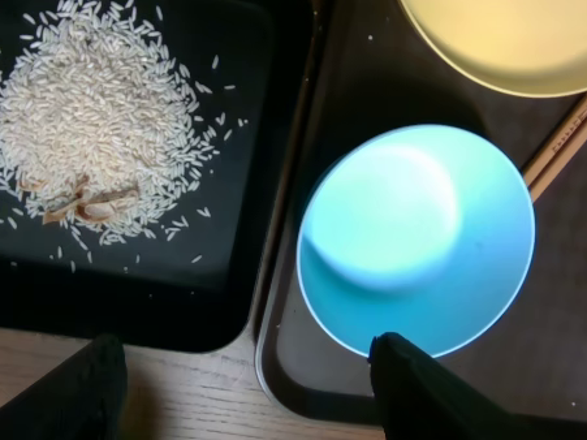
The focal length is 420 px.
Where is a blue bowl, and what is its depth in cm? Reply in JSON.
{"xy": [417, 245], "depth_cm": 25.3}
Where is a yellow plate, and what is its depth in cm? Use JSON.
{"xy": [542, 31], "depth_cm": 23.2}
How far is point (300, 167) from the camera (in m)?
0.235
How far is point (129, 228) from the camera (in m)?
0.236
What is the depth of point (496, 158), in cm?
20.2
